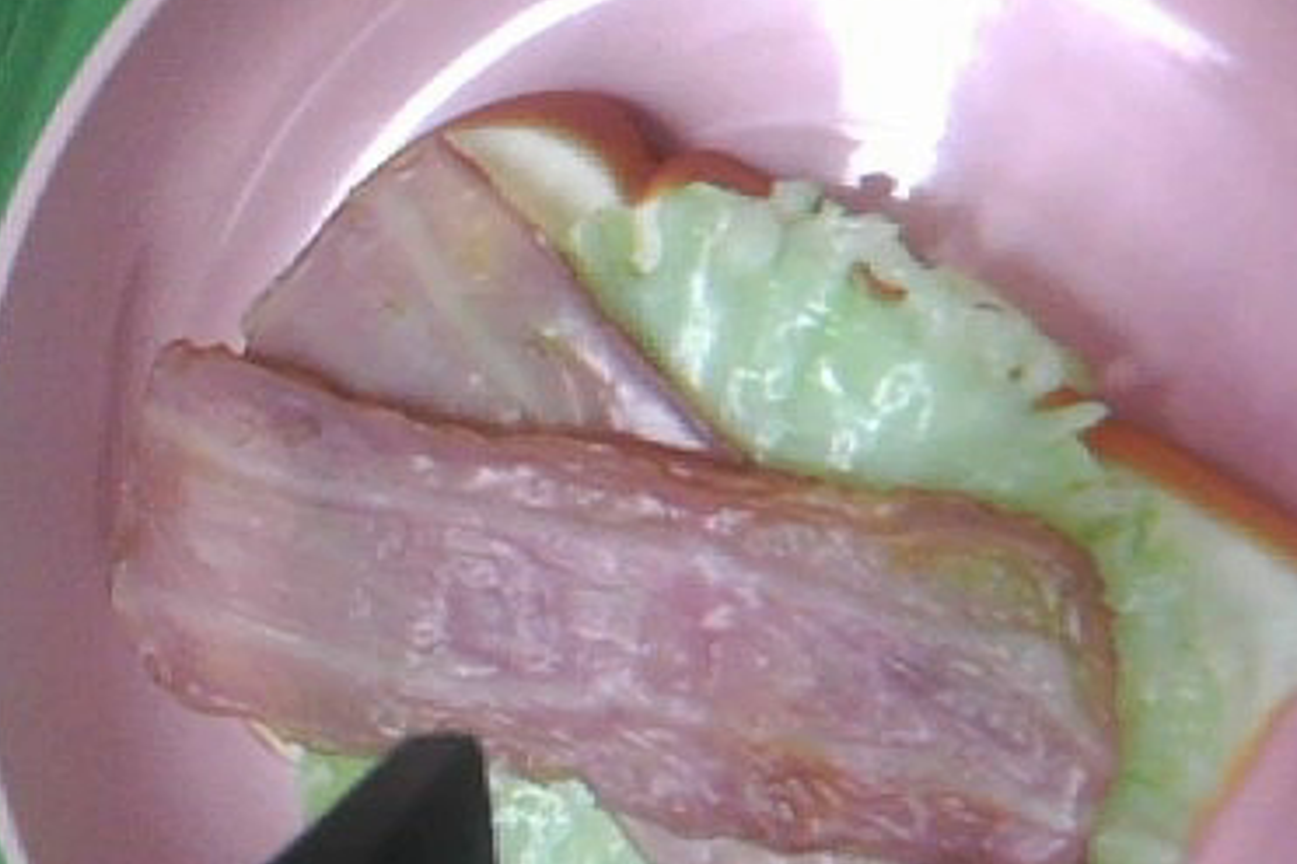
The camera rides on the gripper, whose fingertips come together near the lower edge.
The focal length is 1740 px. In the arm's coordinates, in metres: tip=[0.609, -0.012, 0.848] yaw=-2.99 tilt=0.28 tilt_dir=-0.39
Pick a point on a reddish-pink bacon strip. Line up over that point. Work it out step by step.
Reddish-pink bacon strip: at (777, 659)
Where the gripper would land: (1032, 526)
Error right in the picture ≈ -0.028 m
Error up in the picture ≈ -0.017 m
Picture right, in the arm's axes = (cos(yaw), sin(yaw)) = (cos(-2.99), sin(-2.99)) = (-0.989, -0.151)
Picture up, in the arm's axes = (-sin(yaw), cos(yaw)) = (0.151, -0.989)
Move = error right × picture right + error up × picture up = -0.028 × (-0.989, -0.151) + (-0.017) × (0.151, -0.989) = (0.025, 0.021) m
New position = tip + move = (0.609, -0.012) + (0.025, 0.021) = (0.634, 0.009) m
Distance to move = √(0.025² + 0.021²) = 0.033 m
Lined up to begin with (within 0.02 m)? 0.033 ≥ 0.02, so no
